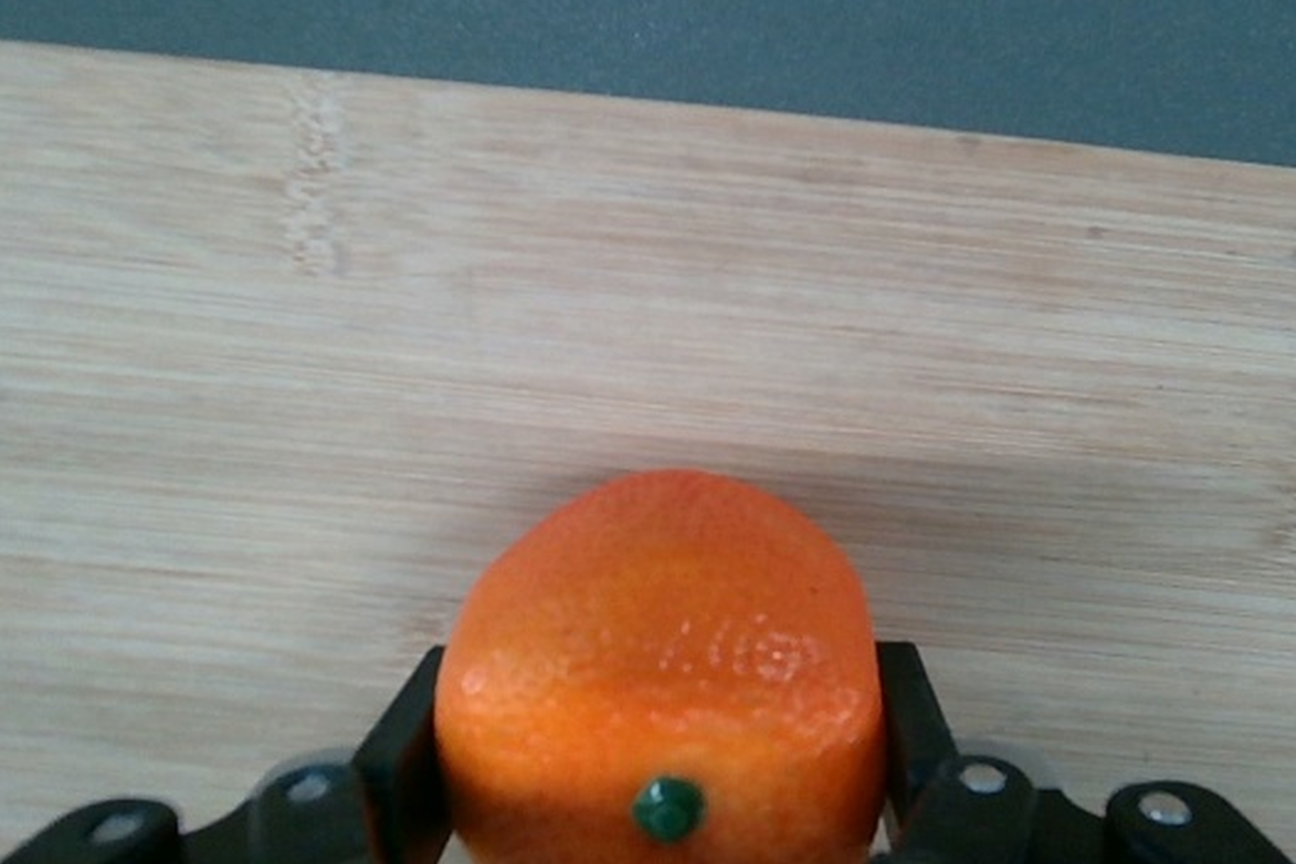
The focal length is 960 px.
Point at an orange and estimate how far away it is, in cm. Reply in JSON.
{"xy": [660, 694], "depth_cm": 11.4}
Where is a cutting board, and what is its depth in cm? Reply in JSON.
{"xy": [1149, 430], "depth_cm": 16.8}
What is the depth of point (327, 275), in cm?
16.6
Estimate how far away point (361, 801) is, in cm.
11.0
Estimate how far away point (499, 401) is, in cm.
16.9
